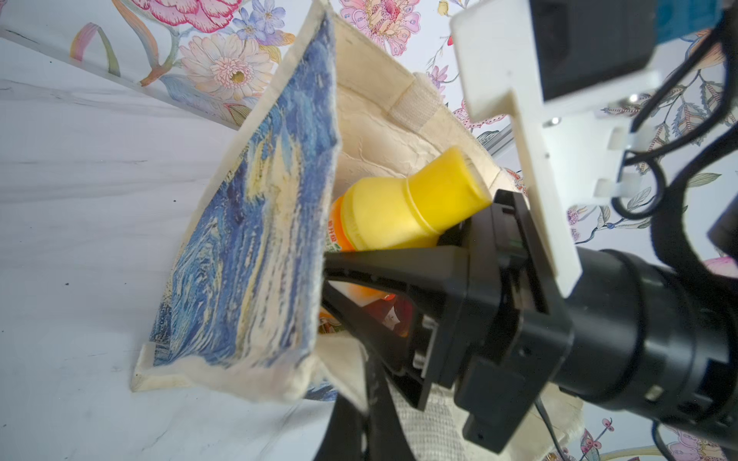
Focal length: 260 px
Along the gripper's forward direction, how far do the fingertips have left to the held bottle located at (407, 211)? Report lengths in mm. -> About 37 mm, forward only.
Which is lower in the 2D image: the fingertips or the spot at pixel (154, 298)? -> The fingertips are lower in the 2D image.
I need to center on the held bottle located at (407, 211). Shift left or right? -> Pretty sure it's right.
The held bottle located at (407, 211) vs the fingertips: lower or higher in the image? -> In the image, the held bottle located at (407, 211) appears higher than the fingertips.
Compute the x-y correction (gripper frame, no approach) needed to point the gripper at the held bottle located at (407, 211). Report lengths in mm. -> Move the gripper 17 mm right and 44 mm up.
